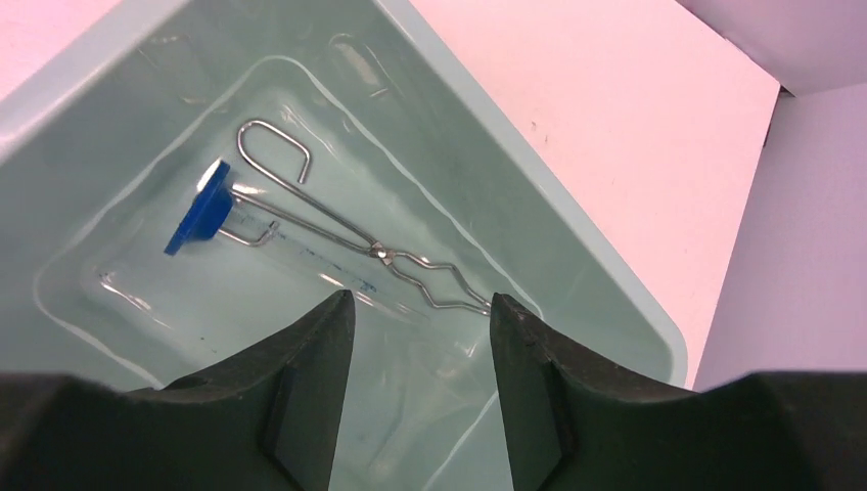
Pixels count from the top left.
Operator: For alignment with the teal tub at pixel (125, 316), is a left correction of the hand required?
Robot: yes
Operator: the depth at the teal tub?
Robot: It's about 257 mm away.
